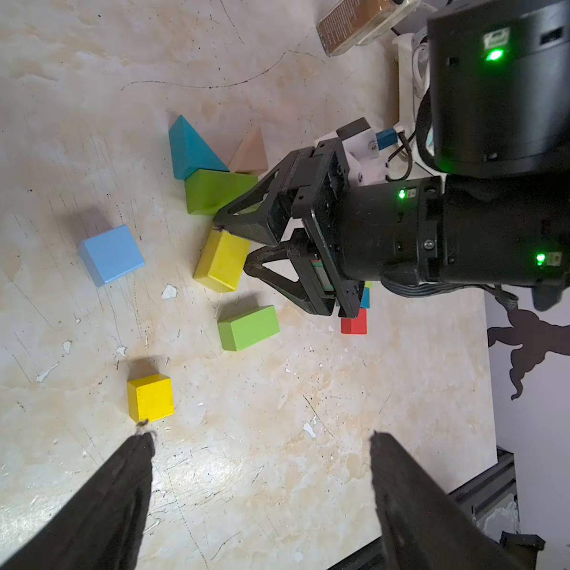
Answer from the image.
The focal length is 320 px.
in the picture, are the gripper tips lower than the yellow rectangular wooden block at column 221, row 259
yes

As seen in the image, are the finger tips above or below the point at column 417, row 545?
above

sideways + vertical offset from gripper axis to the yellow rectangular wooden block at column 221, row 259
0.028 m to the left, 0.022 m down

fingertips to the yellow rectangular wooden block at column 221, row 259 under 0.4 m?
yes

